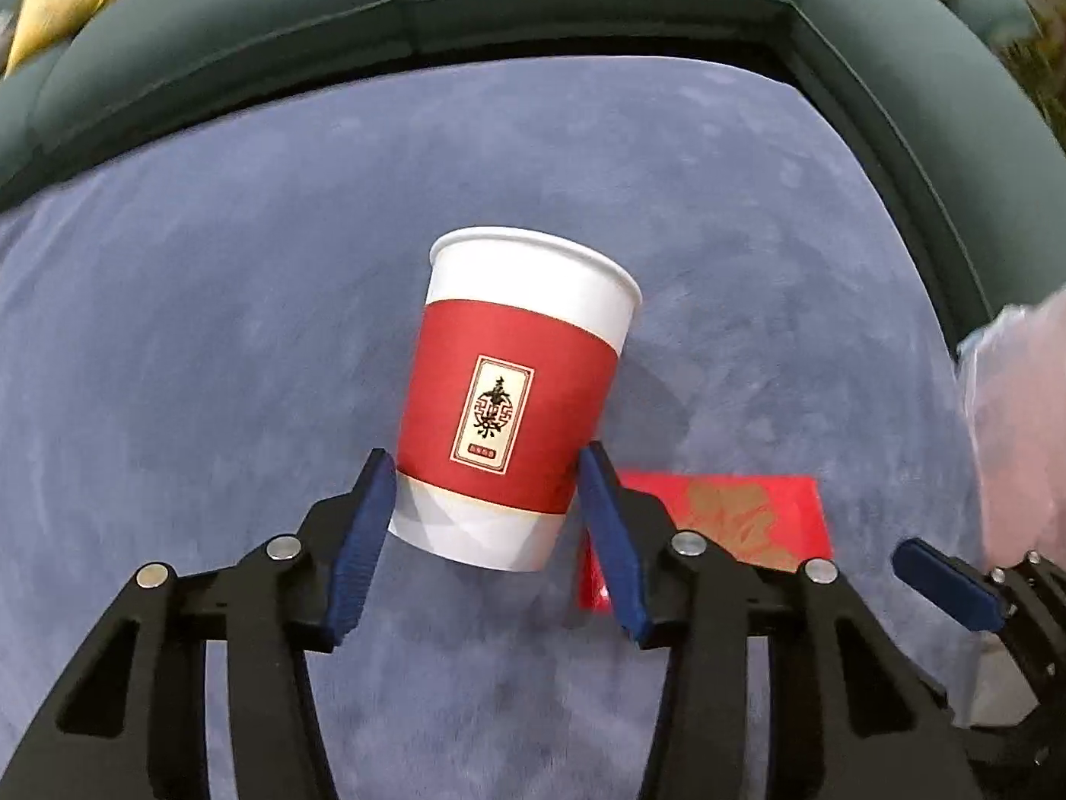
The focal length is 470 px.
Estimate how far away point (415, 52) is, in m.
0.648
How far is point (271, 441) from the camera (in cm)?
17.0
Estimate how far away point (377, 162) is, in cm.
22.1
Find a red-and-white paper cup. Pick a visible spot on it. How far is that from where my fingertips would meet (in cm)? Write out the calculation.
Where the fingertips would meet: pixel (483, 455), depth ≈ 13.1 cm
Red-and-white paper cup: pixel (526, 319), depth ≈ 11.8 cm
Forward = object depth - fingertip depth = 11.8 - 13.1 = -1.3 cm
Right of the fingertips ≈ 1.1 cm
Down from the fingertips ≈ -3.8 cm
Total distance = √(forward² + right² + down²) = √((-1.3)² + 1.1² + (-3.8)²) = 4.2 cm
